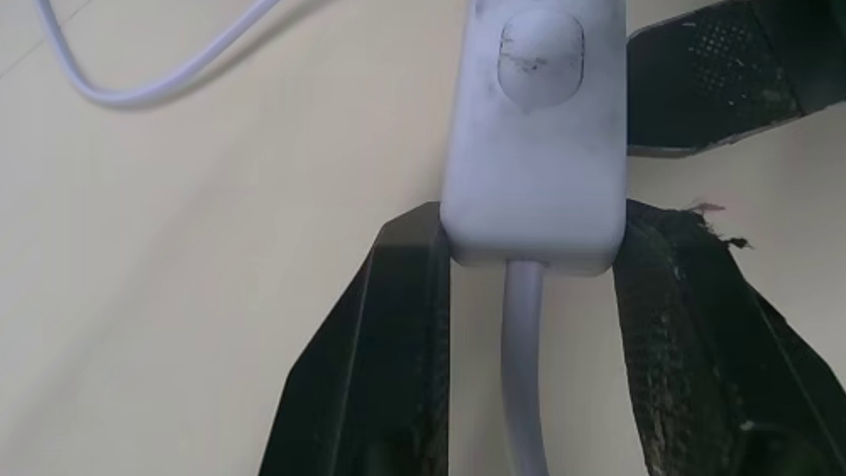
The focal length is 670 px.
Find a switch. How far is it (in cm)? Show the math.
Pixel: (537, 117)
Opposite edges: (456, 92), (625, 108)
Apparent span = √((625 − 456)² + (108 − 92)²) = 170 px
Actual span ≈ 2.4 cm
Distance from the camera = focal length × actual span ÷ apparent span = 670 × 2.4 ÷ 170 = 9.5 cm
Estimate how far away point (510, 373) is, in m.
0.09
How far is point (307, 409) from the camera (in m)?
0.06
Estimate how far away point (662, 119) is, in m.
0.13
